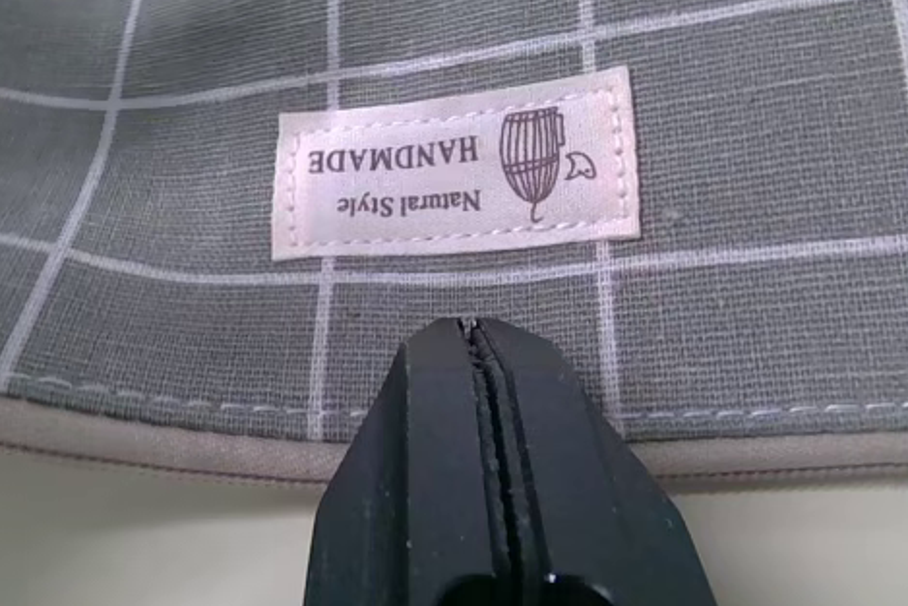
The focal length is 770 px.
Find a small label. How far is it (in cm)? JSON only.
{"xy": [525, 167], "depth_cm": 10.4}
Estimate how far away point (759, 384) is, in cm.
8.6
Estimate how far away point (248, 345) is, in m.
0.104
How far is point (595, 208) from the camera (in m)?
0.100
